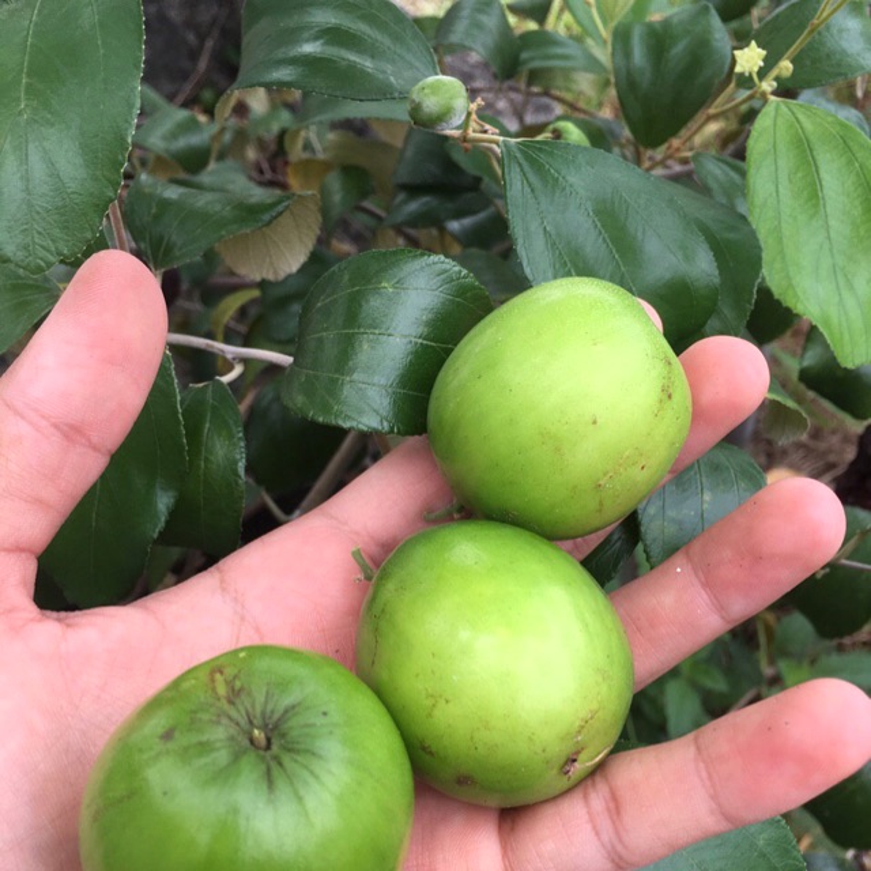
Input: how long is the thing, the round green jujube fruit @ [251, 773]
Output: 5.0 cm
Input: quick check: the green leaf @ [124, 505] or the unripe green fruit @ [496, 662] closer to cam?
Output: the unripe green fruit
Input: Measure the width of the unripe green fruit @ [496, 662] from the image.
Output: 4.1 cm
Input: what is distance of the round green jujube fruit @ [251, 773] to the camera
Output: 20.9 cm
